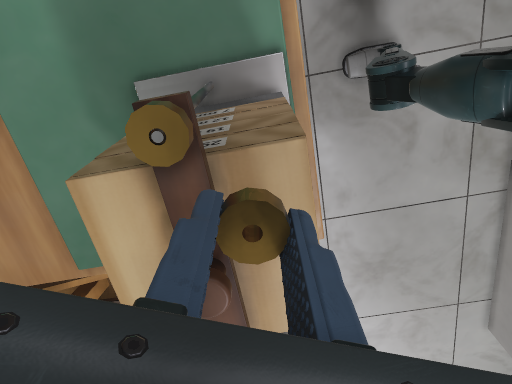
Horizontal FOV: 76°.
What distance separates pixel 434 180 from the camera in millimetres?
1351

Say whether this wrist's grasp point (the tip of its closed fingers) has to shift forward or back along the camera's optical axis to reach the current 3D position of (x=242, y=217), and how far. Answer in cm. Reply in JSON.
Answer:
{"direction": "back", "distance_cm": 1.8}

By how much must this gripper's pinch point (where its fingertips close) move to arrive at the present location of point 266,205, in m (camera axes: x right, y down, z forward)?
(0.006, -0.007, -0.020)

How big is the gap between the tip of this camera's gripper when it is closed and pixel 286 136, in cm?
7.0

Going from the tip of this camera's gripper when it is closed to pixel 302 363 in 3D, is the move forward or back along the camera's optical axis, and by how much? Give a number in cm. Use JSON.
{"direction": "back", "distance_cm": 9.3}

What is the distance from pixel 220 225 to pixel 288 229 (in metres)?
0.028

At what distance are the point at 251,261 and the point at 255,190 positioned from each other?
3.1cm

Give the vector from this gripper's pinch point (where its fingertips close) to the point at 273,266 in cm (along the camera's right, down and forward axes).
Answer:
(1.4, 4.0, 7.6)

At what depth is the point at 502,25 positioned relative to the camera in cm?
111.6

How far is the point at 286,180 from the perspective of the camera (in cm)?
20.2

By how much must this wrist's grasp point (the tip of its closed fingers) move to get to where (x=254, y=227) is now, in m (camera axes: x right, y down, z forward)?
(0.001, 0.004, -0.002)

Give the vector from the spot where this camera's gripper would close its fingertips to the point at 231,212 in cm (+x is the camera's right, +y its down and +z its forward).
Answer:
(-0.8, -0.4, -1.9)

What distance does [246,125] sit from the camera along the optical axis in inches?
9.65

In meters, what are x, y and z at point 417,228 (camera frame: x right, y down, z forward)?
(0.710, 0.161, 1.446)

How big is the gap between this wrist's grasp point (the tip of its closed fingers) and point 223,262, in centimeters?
7.4

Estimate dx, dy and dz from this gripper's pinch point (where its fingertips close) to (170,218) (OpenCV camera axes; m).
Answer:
(-0.051, 0.004, 0.049)

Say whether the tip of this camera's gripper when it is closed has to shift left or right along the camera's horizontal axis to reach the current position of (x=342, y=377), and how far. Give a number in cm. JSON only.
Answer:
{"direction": "right", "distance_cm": 1.7}

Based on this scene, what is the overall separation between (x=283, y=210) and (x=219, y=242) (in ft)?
0.099

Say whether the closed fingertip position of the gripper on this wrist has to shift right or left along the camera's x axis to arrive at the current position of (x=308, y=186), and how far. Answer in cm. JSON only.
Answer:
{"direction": "right", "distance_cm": 3.4}

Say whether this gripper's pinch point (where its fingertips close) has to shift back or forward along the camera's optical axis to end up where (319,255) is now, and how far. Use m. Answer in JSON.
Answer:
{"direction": "back", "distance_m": 0.035}
